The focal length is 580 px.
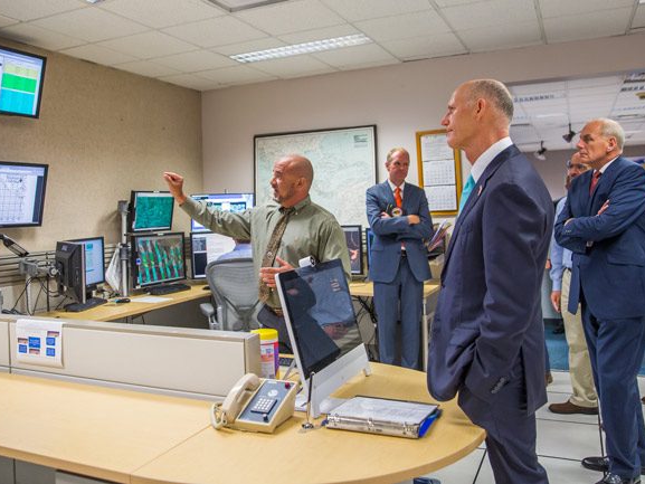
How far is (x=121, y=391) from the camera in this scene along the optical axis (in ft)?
6.84

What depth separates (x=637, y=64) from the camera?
4663mm

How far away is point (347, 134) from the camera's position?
559cm

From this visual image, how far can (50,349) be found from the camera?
224cm

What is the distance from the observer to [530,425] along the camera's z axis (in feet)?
5.48

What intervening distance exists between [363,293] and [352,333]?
98.2 inches

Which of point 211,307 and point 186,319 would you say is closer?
point 211,307

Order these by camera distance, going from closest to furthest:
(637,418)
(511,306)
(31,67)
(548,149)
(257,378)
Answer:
1. (511,306)
2. (257,378)
3. (637,418)
4. (31,67)
5. (548,149)

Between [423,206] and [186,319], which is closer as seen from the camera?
[423,206]

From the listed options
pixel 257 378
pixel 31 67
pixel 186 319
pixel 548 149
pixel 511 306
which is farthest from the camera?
pixel 548 149

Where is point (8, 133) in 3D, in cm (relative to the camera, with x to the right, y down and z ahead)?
(-227, -78, 418)

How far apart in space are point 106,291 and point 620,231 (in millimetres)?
3798

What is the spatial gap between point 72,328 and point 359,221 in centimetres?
368

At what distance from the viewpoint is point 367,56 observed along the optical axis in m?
5.06

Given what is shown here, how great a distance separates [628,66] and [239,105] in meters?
3.61

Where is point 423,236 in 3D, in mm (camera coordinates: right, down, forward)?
(699, -39, 4049)

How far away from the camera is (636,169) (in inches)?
103

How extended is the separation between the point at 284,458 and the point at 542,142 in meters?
13.4

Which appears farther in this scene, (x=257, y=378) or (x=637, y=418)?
(x=637, y=418)

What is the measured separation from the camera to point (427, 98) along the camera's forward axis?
5270mm

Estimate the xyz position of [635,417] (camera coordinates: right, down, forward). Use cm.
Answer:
(139, 78, 260)

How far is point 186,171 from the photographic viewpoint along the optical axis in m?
6.05

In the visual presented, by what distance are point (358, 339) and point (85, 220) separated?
353 centimetres
